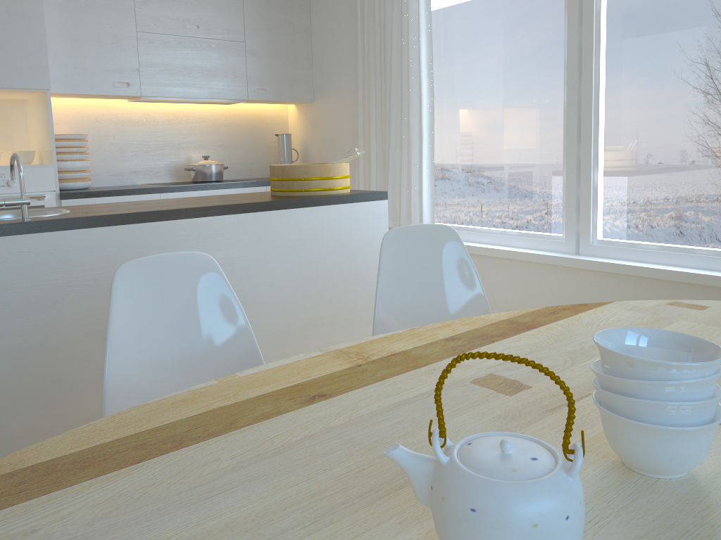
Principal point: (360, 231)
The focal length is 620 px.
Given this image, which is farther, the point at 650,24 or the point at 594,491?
the point at 650,24

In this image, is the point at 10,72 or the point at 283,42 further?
the point at 283,42

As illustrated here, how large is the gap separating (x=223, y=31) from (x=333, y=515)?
426cm

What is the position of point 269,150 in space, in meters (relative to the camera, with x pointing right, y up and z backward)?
(-0.77, 0.67, -5.23)

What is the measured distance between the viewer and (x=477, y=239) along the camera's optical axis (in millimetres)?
3930

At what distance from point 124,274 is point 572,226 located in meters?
2.59

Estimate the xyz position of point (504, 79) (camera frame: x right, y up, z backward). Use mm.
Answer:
(851, 898, -3685)

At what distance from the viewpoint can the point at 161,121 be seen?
15.2ft

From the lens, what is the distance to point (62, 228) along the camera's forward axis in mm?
2019

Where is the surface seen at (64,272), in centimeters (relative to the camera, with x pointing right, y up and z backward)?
(-97, -14, -203)

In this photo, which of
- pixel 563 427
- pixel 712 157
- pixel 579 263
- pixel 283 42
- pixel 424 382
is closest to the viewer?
pixel 563 427

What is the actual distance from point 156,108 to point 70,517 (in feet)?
13.9

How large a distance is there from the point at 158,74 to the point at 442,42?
6.25 ft

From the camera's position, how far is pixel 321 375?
3.78 ft

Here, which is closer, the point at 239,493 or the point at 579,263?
the point at 239,493

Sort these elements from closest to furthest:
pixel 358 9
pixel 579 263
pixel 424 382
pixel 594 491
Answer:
pixel 594 491 → pixel 424 382 → pixel 579 263 → pixel 358 9

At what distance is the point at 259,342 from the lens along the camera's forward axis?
253 centimetres

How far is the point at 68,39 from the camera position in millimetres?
3824

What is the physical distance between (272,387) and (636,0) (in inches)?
111

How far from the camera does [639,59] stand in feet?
10.0

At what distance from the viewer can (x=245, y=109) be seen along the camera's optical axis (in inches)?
199

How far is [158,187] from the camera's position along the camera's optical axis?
4.05 meters

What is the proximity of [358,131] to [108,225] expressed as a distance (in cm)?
262
